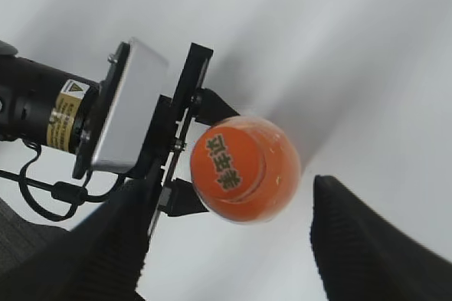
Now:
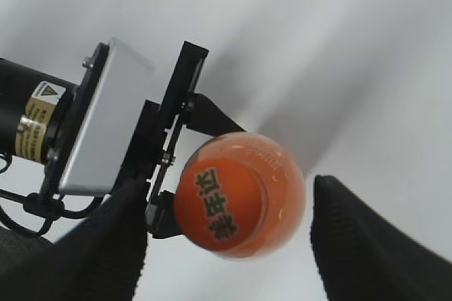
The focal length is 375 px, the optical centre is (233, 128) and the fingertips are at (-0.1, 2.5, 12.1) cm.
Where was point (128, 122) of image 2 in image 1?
[147, 109]
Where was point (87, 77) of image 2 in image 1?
[112, 71]
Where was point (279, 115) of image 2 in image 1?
[279, 111]
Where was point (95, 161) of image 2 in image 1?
[121, 140]
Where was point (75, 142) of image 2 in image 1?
[104, 124]
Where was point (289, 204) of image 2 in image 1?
[285, 173]
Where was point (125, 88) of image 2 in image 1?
[144, 80]
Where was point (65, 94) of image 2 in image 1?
[89, 90]
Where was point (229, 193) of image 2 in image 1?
[234, 153]
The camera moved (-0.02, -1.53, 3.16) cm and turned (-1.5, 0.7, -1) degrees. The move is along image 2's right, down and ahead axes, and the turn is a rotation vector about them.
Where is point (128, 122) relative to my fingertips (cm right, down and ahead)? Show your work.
Match in image 1: (147, 109)
Lens distortion: small
With the camera's turn undone = (147, 109) rotated by (1.5, -0.7, 1) degrees = (142, 98)
Disparity in y = 98 - 122 = -24 px
Pixels from centre = 98 - 128 = -30 px
Depth = (focal length × move down - pixels from centre × move ahead) / disparity = (375 × (-1.53) - (-30) × 3.16) / (-24) = (-573.75 - (-94.8)) / (-24) = -478.95 / (-24) = 20.0 cm
Right of the camera = (x - centre x) × depth / focal length = (128 - 233) × 20.0 / 375 = -5.6 cm
Down from the camera = (y - centre y) × depth / focal length = (122 - 128) × 20.0 / 375 = -0.3 cm
Offset = (right, down, depth) - fingertips = (-5.6, -0.3, 20.0) - (-0.1, 2.5, 12.1) = (-5.5, -2.8, 7.9) cm
Would closing now pinch that exact spot? no
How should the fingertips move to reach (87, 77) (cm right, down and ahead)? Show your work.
Match in image 1: (112, 71)
Lens distortion: small
With the camera's turn undone = (112, 71) rotated by (1.5, -0.7, 1) degrees = (107, 58)
Disparity in x = 107 - 87 = 20 px
Pixels from centre = 107 - 233 = -126 px
Depth = (focal length × move right - pixels from centre × move ahead) / disparity = (375 × (-0.02) - (-126) × 3.16) / 20 = (-7.5 - (-398.16)) / 20 = 390.66 / 20 = 19.5 cm
Right of the camera = (x - centre x) × depth / focal length = (87 - 233) × 19.5 / 375 = -7.6 cm
Down from the camera = (y - centre y) × depth / focal length = (77 - 128) × 19.5 / 375 = -2.7 cm
Offset = (right, down, depth) - fingertips = (-7.6, -2.7, 19.5) - (-0.1, 2.5, 12.1) = (-7.5, -5.2, 7.4) cm
Would closing now pinch that exact spot? no
